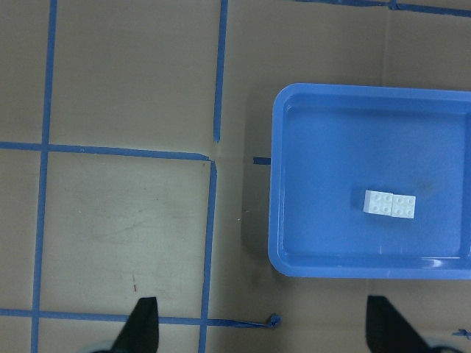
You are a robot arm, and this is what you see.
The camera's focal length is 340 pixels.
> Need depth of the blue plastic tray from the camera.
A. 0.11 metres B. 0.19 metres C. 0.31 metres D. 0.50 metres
D
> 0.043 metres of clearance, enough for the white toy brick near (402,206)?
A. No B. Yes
B
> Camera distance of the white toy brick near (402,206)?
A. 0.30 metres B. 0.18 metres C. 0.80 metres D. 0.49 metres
D
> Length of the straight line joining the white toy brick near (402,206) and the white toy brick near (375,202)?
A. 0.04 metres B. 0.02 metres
A
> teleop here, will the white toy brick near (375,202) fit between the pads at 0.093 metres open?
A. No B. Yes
B
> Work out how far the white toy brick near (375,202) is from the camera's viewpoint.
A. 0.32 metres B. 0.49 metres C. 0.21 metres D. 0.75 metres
B
